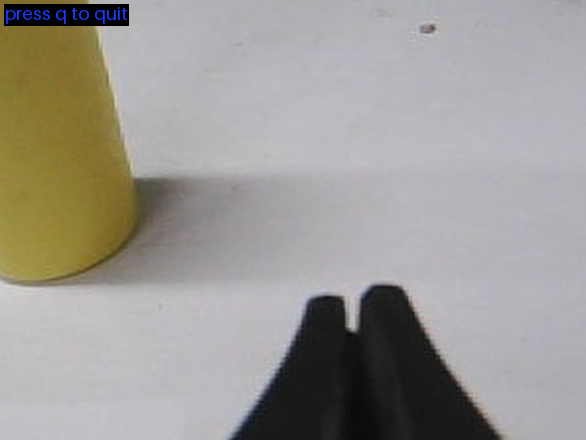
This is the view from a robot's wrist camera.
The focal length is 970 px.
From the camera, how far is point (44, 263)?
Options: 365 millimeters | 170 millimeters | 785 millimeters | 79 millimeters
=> 365 millimeters
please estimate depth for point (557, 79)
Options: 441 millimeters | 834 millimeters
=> 441 millimeters
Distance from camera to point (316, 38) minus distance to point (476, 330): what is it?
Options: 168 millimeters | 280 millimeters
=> 168 millimeters
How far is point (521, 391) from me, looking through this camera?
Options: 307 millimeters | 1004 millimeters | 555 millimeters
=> 307 millimeters
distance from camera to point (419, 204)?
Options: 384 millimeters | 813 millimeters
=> 384 millimeters
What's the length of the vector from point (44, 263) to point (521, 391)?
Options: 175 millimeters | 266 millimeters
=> 175 millimeters
